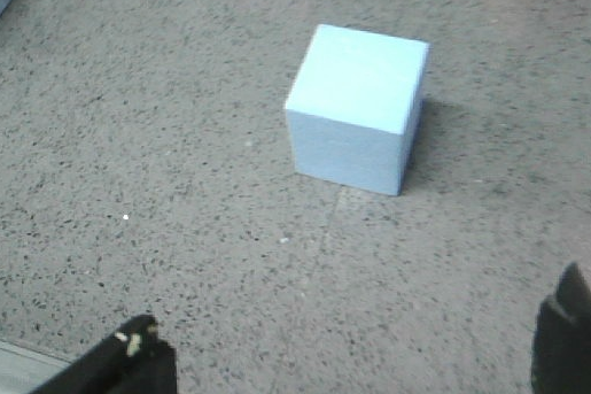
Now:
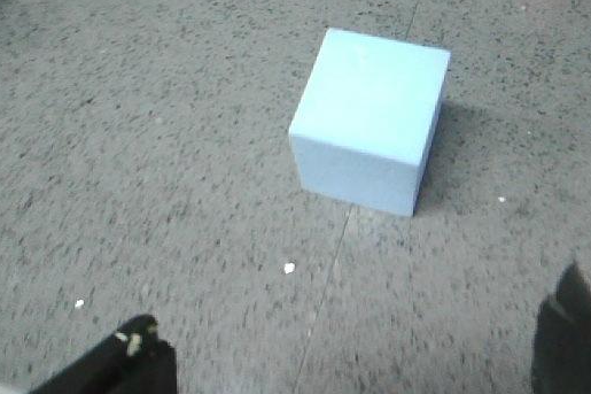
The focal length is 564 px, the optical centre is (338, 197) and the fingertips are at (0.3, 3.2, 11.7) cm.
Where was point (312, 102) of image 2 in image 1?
[305, 84]
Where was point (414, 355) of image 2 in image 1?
[400, 314]
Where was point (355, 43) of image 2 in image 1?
[343, 36]
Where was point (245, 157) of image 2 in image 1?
[243, 145]
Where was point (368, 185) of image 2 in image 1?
[357, 161]
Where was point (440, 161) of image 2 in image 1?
[422, 148]
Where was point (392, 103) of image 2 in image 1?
[376, 84]
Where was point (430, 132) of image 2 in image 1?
[412, 113]
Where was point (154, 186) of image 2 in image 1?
[158, 170]
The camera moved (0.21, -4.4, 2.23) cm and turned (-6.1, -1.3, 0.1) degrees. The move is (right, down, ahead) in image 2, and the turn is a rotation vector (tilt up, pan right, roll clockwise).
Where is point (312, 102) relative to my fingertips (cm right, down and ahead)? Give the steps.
Same point in image 1: (305, 84)
Lens distortion: small
Without the rotation = (305, 84) rotated by (6.1, 1.3, -0.1) degrees = (317, 20)
Shift in y = 20 − 102 = -82 px
Pixels from centre = 20 − 197 = -177 px
Depth = (focal length × move down − pixels from centre × move ahead) / shift = (564 × (-4.4) − (-177) × 2.23) / (-82) = (-2481.6 − (-394.71)) / (-82) = -2086.89 / (-82) = 25.4 cm
Right of the camera = (x − centre x) × depth / focal length = (312 − 338) × 25.4 / 564 = -1.2 cm
Down from the camera = (y − centre y) × depth / focal length = (102 − 197) × 25.4 / 564 = -4.3 cm
From the fingertips = (right, down, depth) − fingertips = (-1.2, -4.3, 25.4) − (0.3, 3.2, 11.7) = (-1.5, -7.5, 13.7) cm
Is that point where the fingertips would close? no
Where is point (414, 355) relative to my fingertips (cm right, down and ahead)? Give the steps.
Same point in image 1: (400, 314)
Lens distortion: small
Without the rotation = (400, 314) rotated by (6.1, 1.3, -0.1) degrees = (412, 253)
Shift in y = 253 − 355 = -102 px
Pixels from centre = 253 − 197 = 56 px
Depth = (focal length × move down − pixels from centre × move ahead) / shift = (564 × (-4.4) − 56 × 2.23) / (-102) = (-2481.6 − 124.88) / (-102) = -2606.48 / (-102) = 25.6 cm
Right of the camera = (x − centre x) × depth / focal length = (414 − 338) × 25.6 / 564 = 3.4 cm
Down from the camera = (y − centre y) × depth / focal length = (355 − 197) × 25.6 / 564 = 7.2 cm
From the fingertips = (right, down, depth) − fingertips = (3.4, 7.2, 25.6) − (0.3, 3.2, 11.7) = (3.1, 4.0, 13.9) cm
Is that point where the fingertips would close? no
